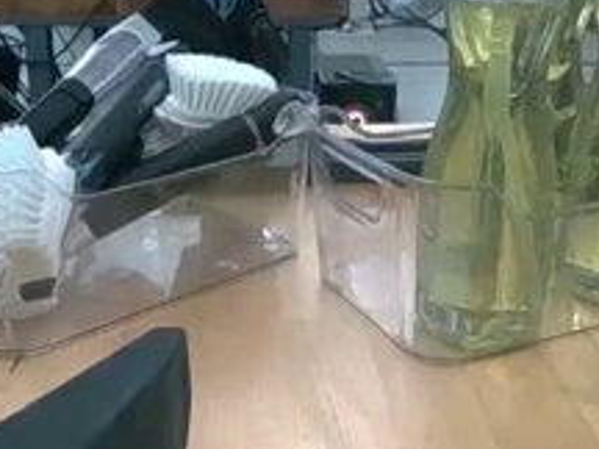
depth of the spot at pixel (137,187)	51.9 cm
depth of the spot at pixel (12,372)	49.1 cm
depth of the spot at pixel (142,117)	56.2 cm
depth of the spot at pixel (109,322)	54.3 cm
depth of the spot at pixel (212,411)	45.6 cm
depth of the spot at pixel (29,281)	48.9 cm
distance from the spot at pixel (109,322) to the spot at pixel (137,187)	8.6 cm
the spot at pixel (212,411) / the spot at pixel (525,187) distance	20.5 cm
